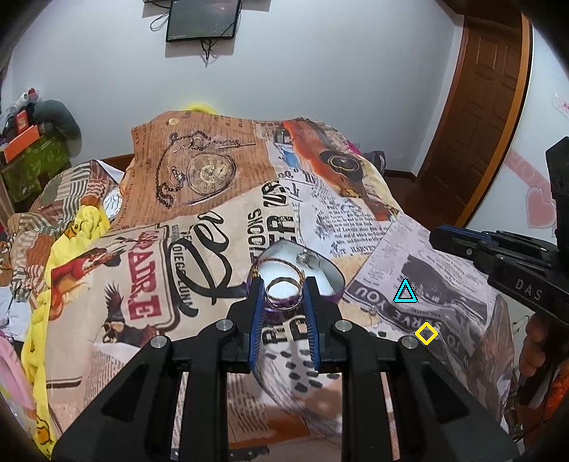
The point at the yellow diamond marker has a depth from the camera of 18 centimetres.
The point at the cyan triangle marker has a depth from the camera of 25 centimetres.
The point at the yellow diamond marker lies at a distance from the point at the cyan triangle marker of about 8 centimetres.
